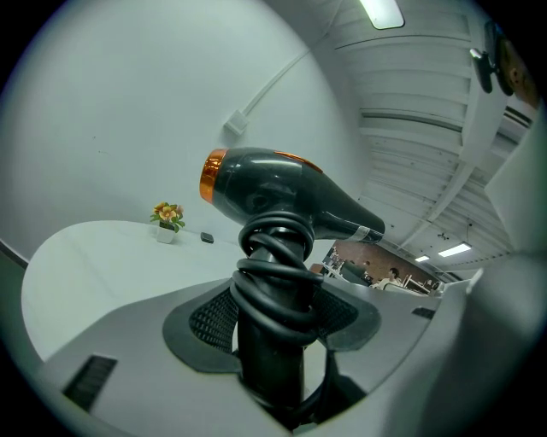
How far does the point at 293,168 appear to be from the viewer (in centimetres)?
11.3

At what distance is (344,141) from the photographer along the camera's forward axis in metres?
1.040

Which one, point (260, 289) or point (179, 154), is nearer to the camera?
point (260, 289)

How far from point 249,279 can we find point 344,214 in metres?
0.107

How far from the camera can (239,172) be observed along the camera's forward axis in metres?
0.110

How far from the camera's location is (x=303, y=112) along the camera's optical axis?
2.199 ft

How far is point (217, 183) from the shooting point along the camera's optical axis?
11.2cm

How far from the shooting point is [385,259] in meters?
4.015

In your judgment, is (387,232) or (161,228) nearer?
(161,228)

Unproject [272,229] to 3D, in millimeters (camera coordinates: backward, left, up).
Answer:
(-108, 2, -10)

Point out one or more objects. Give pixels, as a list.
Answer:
- table (95, 260)

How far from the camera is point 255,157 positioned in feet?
0.371

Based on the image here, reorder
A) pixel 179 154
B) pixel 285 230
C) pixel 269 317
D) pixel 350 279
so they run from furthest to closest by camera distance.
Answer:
pixel 350 279
pixel 179 154
pixel 285 230
pixel 269 317

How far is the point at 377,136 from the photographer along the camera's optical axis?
1.099m

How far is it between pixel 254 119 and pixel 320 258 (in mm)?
1765

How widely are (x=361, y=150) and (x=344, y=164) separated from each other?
1.537 feet

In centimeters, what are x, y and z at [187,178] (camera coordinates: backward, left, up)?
(-48.4, 37.2, 16.6)

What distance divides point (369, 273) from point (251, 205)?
19.775 ft
